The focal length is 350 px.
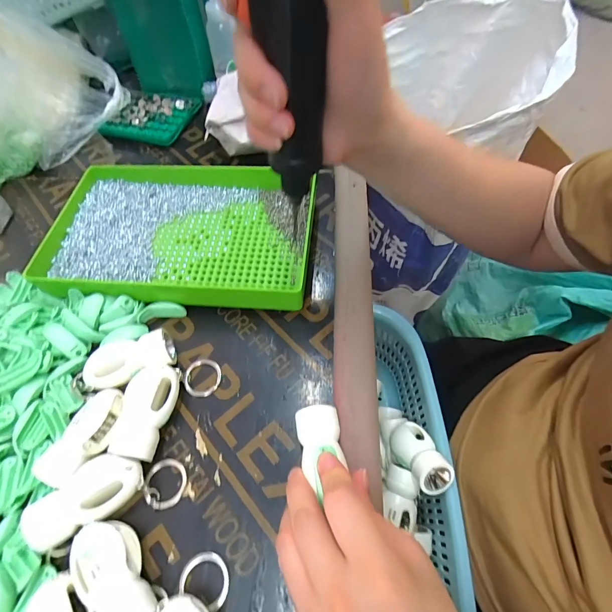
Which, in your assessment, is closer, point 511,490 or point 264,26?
point 264,26

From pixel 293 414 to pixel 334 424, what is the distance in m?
0.041

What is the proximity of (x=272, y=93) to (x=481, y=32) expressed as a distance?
555 mm

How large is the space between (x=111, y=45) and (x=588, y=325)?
3.086ft

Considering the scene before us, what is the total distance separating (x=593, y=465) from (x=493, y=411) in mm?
77

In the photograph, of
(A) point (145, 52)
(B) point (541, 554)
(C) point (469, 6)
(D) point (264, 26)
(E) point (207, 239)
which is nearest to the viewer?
(D) point (264, 26)

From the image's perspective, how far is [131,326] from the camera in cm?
30.3

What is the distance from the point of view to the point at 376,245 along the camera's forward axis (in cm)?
72.2

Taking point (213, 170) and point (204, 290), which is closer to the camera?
point (204, 290)

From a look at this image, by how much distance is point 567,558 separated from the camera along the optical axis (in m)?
0.243

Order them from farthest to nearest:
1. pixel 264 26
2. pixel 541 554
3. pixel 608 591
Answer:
pixel 541 554
pixel 608 591
pixel 264 26

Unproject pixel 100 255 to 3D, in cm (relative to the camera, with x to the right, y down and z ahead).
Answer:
(-19.3, -4.8, 32.7)

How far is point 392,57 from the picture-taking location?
61.8 cm

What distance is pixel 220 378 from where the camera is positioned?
0.284 meters

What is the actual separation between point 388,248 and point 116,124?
0.485 m

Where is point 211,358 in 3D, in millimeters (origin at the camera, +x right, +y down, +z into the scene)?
(-80, 44, 293)

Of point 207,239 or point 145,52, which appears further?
point 145,52

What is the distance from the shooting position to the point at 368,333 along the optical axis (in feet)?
0.947

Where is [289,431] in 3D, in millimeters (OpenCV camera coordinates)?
(-13, 93, 260)

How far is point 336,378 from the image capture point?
266 millimetres

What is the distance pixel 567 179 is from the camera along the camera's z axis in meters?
0.280

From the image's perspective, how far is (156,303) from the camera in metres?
0.305

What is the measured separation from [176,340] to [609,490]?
0.328 metres
